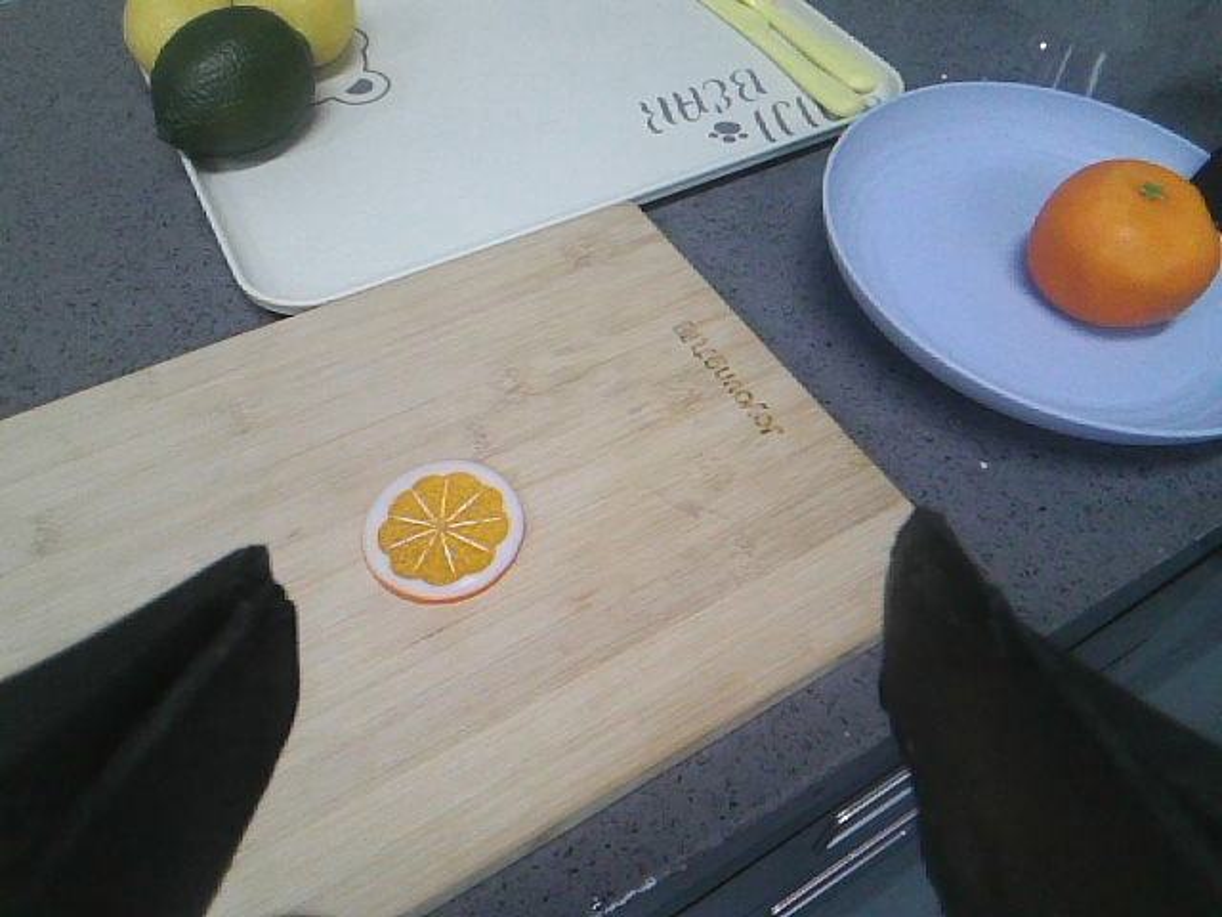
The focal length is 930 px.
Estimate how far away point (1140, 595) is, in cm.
35.6
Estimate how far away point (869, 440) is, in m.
0.385
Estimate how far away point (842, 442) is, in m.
0.366
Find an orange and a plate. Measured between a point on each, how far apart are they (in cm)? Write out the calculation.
Orange: pixel (1121, 247), depth ≈ 39.9 cm
Plate: pixel (944, 172), depth ≈ 48.8 cm
Gap in the image plane ≈ 7.0 cm
Depth gap = 48.8 − 39.9 = 8.9 cm
Total distance = √(gap in the image plane² + depth gap²) = √(7.0² + 8.9²) = 11.3 cm
